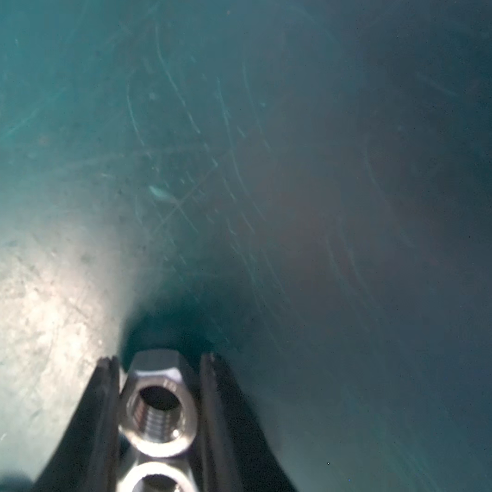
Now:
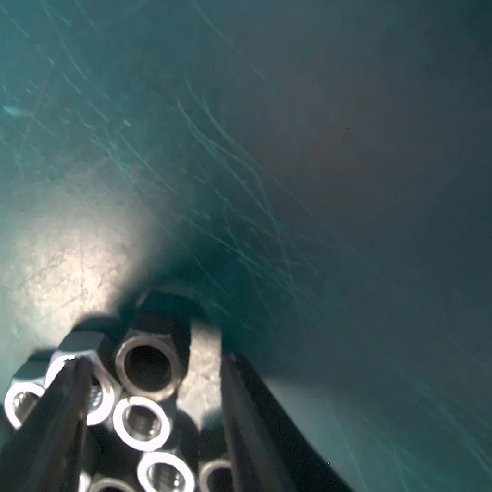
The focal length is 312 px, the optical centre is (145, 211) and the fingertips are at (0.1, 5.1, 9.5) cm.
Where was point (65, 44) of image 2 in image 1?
[234, 152]
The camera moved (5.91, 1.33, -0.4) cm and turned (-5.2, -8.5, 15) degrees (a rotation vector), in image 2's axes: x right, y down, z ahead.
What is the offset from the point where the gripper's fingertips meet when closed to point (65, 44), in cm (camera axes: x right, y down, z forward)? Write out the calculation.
Same point in image 1: (234, 152)
Lens distortion: small
With the camera's turn undone = (234, 152) rotated by (5.2, 8.5, -15) degrees = (265, 89)
Parallax in x = 265 - 65 = 200 px
Pixels from centre = 265 - 145 = 120 px
Depth = (focal length * move right - pixels from centre * move ahead) / parallax = (312 * 5.91 - 120 * (-0.4)) / 200 = (1843.92 - (-48)) / 200 = 1891.92 / 200 = 9.5 cm
Right of the camera: about -2.4 cm
Down from the camera: about -4.7 cm
From the fingertips = (right, down, depth) - fingertips = (-2.4, -4.7, 9.5) - (0.1, 5.1, 9.5) = (-2.5, -9.8, 0.0) cm
Is that point where the fingertips would close? no
